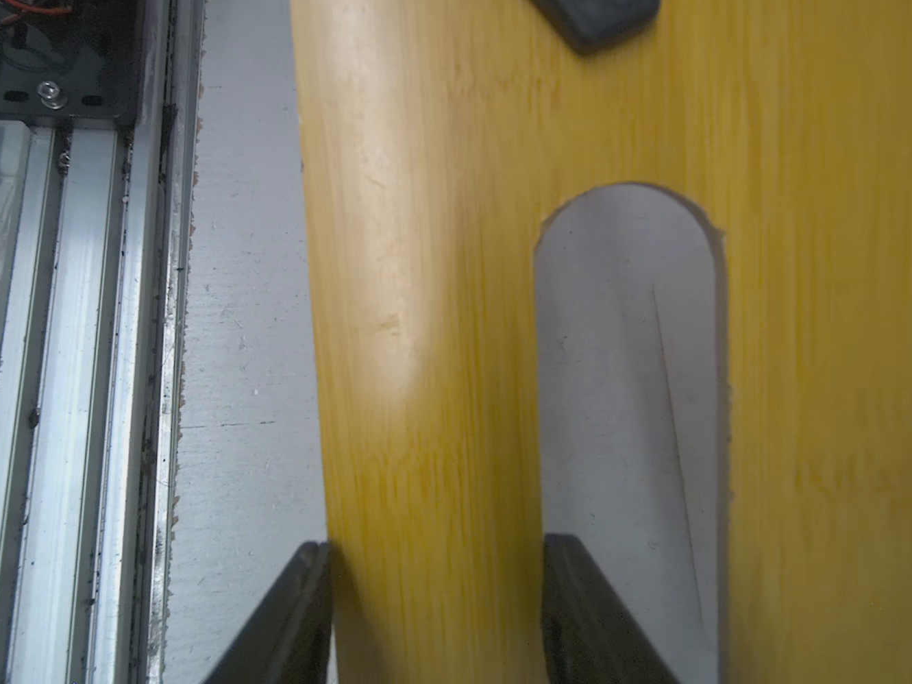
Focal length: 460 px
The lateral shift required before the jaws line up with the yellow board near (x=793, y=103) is 7.0 centimeters to the right.
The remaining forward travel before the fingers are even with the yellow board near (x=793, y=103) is 2.8 centimeters.
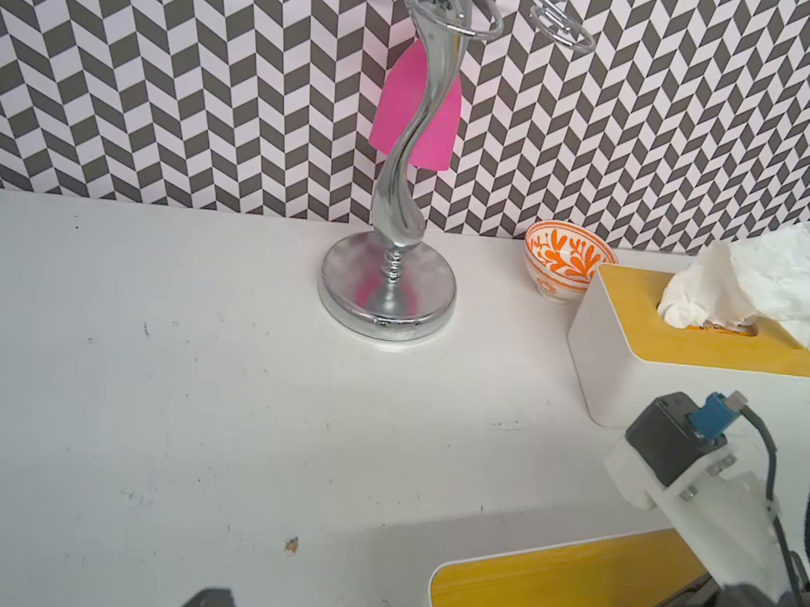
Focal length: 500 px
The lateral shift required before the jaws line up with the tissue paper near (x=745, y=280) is 25.3 centimeters to the right.
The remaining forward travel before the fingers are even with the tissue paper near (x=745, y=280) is 34.0 centimeters.
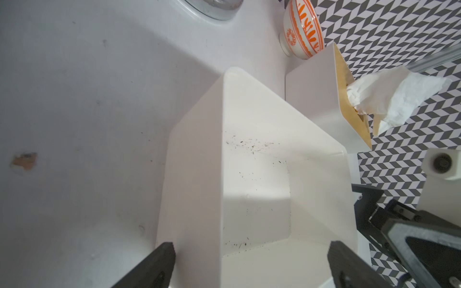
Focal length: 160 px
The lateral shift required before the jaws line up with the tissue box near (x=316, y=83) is 12.1 centimeters to the right.
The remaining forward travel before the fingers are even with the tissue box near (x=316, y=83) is 23.4 centimeters.
